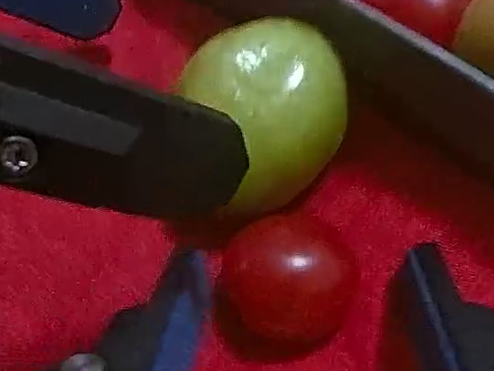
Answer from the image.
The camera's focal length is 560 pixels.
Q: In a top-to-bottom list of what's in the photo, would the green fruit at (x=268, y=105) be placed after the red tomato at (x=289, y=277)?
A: No
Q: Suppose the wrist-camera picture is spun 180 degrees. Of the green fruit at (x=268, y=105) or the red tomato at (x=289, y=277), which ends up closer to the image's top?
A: The red tomato
